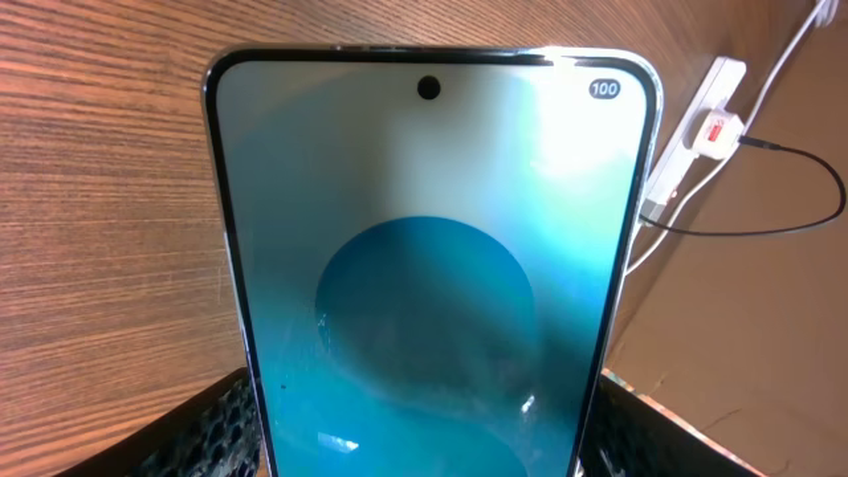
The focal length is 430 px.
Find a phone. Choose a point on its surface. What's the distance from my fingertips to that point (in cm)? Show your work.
Where the fingertips would meet: at (420, 391), depth ≈ 9.5 cm
Phone: at (431, 170), depth ≈ 6.8 cm
Forward = object depth − fingertip depth = 6.8 − 9.5 = -2.7 cm
Right of the fingertips ≈ 0.2 cm
Down from the fingertips ≈ -4.5 cm
Straight-line distance = √(forward² + right² + down²) = √((-2.7)² + 0.2² + (-4.5)²) = 5.3 cm
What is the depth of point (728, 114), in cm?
46.0
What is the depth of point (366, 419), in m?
0.09
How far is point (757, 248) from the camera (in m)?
0.75
